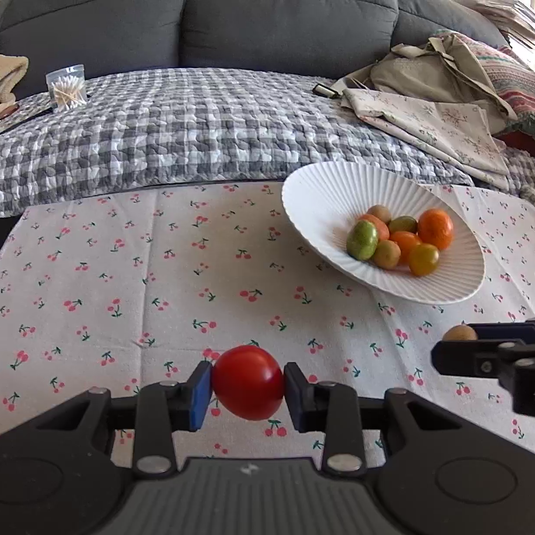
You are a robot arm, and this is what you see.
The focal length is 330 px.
the red tomato-the white ribbed bowl closer to camera: the red tomato
estimated width of the red tomato: 37 mm
the beige bag at column 440, row 71 depth value: 542 mm
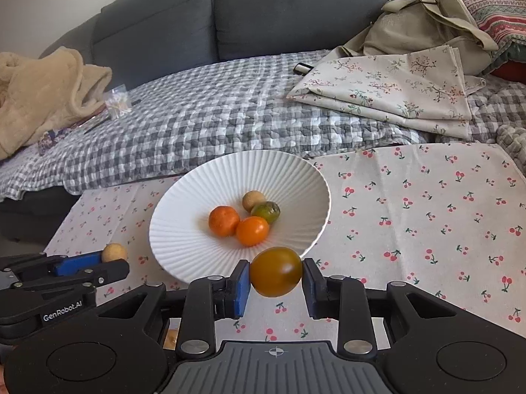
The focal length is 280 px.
the grey checked quilt at column 192, row 116-the yellow-orange tomato at column 252, row 229 closer to camera: the yellow-orange tomato
estimated width of the yellow-orange tomato at column 252, row 229: 38 mm
the dark amber-green tomato at column 275, row 271 depth value: 130 mm
